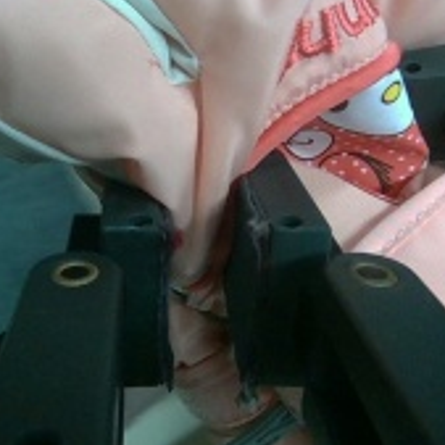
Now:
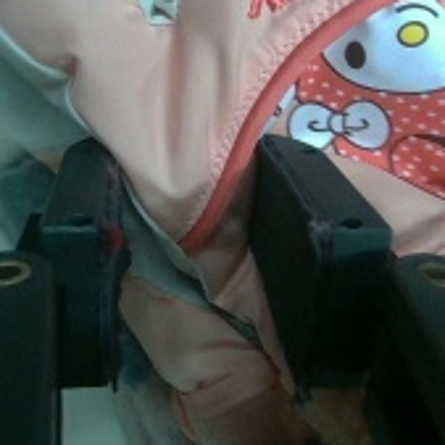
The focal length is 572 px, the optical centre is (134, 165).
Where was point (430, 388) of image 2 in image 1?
on the gripper
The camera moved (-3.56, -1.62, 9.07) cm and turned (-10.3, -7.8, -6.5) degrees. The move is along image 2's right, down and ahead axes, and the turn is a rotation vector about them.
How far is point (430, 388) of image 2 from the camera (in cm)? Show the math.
Match in image 1: it moves with the camera, so can't triangulate
Estimated depth ≈ 5.5 cm
